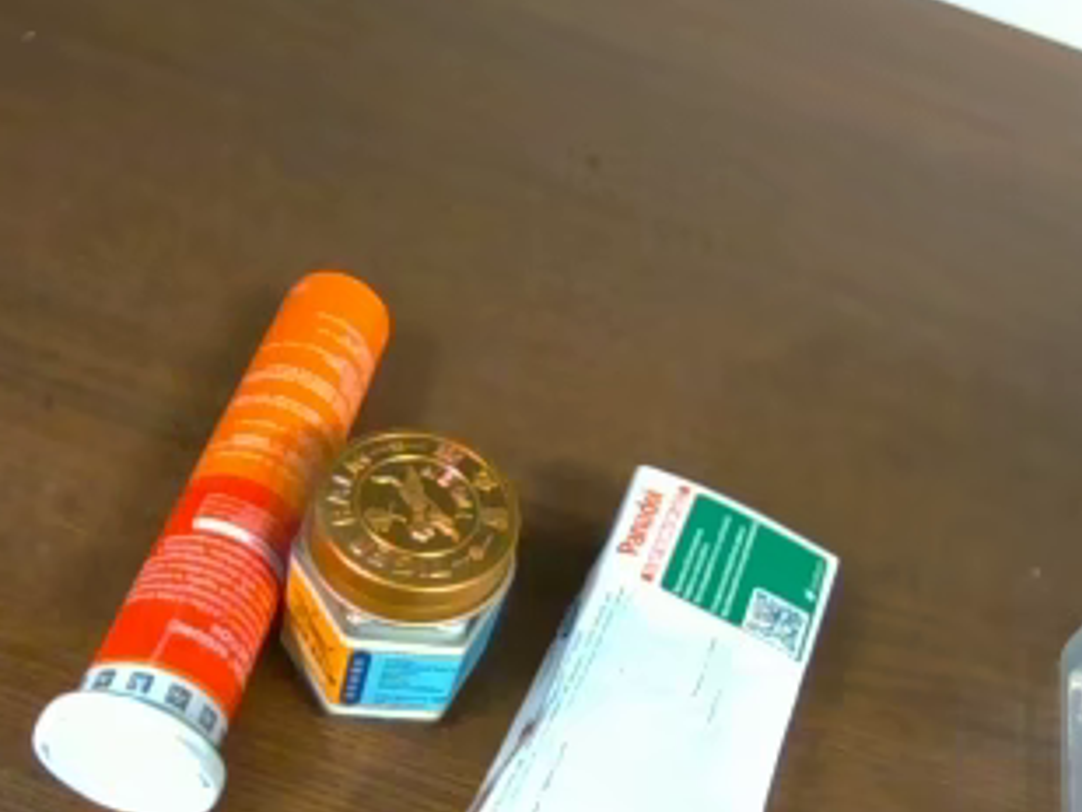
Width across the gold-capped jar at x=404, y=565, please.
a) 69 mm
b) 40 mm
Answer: b
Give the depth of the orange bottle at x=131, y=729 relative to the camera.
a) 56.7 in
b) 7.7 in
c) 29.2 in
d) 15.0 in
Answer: b
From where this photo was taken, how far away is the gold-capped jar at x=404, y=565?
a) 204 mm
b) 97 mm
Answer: a
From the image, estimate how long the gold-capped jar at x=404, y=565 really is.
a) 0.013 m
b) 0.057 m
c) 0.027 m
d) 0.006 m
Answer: b
